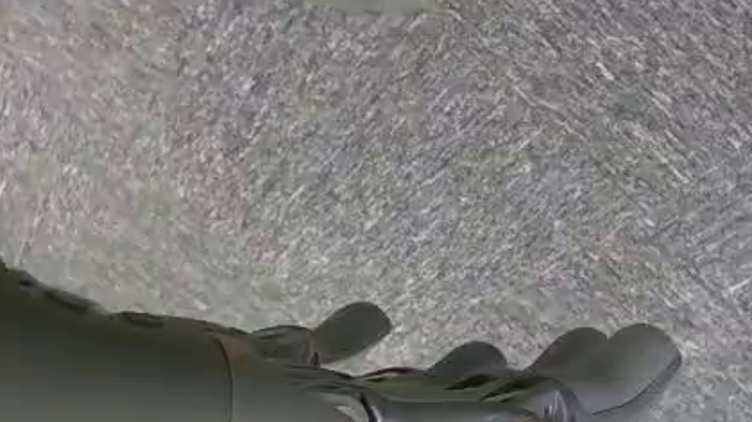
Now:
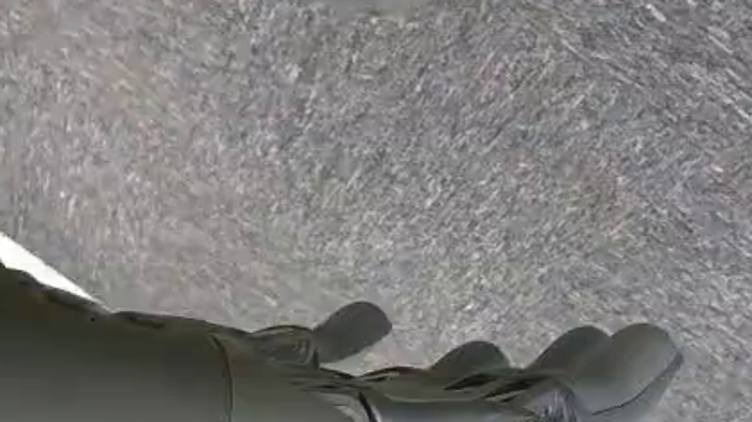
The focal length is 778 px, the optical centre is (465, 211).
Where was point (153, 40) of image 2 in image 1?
[105, 35]
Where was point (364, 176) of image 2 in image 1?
[307, 192]
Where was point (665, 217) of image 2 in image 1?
[596, 262]
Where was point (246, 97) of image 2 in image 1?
[195, 103]
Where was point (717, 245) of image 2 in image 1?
[642, 294]
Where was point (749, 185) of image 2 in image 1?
[677, 240]
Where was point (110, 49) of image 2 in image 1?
[58, 38]
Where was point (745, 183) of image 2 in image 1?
[674, 238]
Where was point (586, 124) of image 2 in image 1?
[529, 167]
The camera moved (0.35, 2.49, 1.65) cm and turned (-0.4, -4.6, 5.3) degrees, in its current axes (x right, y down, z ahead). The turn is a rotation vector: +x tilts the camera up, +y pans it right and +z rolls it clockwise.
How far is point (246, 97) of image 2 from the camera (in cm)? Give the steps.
Same point in image 1: (195, 103)
Lens distortion: small
Without the rotation = (195, 103) rotated by (0.4, 4.6, -5.3) degrees = (254, 122)
Parallax in y = 122 - 97 = 25 px
Pixels from centre = 122 - 211 = -89 px
Depth = (focal length * move down - pixels from centre * move ahead) / parallax = (778 * 2.49 - (-89) * 1.65) / 25 = (1937.22 - (-146.85)) / 25 = 2084.07 / 25 = 83.4 cm
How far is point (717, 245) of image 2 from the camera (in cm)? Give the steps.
Same point in image 1: (642, 294)
Lens distortion: small
Without the rotation = (642, 294) rotated by (0.4, 4.6, -5.3) degrees = (716, 270)
Parallax in y = 270 - 245 = 25 px
Pixels from centre = 270 - 211 = 59 px
Depth = (focal length * move down - pixels from centre * move ahead) / parallax = (778 * 2.49 - 59 * 1.65) / 25 = (1937.22 - 97.35) / 25 = 1839.87 / 25 = 73.6 cm
